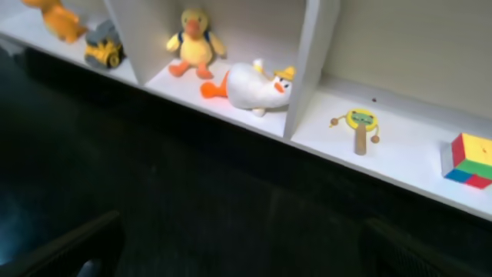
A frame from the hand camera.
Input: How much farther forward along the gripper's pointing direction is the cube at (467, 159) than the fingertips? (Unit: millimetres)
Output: approximately 216 millimetres
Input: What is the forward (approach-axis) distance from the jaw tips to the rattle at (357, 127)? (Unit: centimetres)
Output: approximately 31.5 centimetres
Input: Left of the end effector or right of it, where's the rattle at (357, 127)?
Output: right
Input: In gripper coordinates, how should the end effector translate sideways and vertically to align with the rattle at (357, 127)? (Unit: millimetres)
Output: 185 millimetres to the right and 107 millimetres down
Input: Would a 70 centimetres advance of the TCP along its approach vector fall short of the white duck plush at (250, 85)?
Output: no
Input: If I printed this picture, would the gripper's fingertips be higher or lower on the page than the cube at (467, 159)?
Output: lower
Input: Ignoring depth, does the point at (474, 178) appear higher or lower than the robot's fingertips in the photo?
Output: higher
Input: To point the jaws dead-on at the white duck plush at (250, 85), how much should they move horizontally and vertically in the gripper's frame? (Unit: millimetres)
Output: 4 millimetres to the right and 42 millimetres down
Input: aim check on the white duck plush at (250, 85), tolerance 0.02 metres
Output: no
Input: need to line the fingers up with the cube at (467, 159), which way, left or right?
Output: right
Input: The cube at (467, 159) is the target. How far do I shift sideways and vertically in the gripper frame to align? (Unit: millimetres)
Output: 296 millimetres to the right and 107 millimetres down
